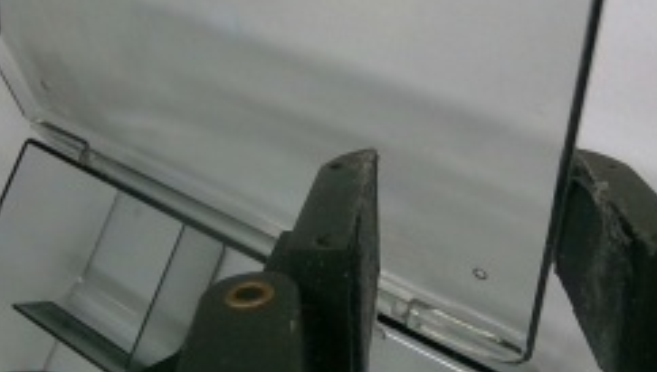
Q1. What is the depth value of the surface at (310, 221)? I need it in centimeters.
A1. The surface at (310, 221) sits about 8cm away.

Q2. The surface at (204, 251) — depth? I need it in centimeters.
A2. I'd estimate 23cm.

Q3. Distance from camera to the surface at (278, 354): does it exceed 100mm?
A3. No

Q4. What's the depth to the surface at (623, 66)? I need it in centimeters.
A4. Approximately 17cm.

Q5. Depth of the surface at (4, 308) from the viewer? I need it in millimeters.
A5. Approximately 230mm.

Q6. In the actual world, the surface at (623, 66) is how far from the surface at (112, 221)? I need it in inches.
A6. approx 8in

